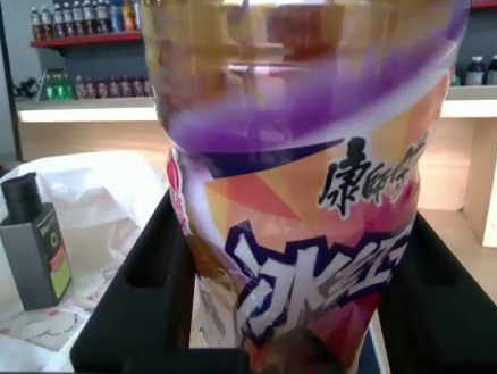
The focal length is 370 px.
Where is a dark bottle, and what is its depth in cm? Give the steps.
Position in the image: (31, 233)
Opposite edges: (13, 179), (52, 306)
Apparent size = sqrt((52 - 13)**2 + (306 - 179)**2) = 133 px
Actual size ~ 15.1 cm
Distance from the camera = focal length * actual size / apparent size = 370 * 15.1 / 133 = 42.0 cm
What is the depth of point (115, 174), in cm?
48.7
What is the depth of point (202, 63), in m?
0.067
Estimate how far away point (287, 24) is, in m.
0.060
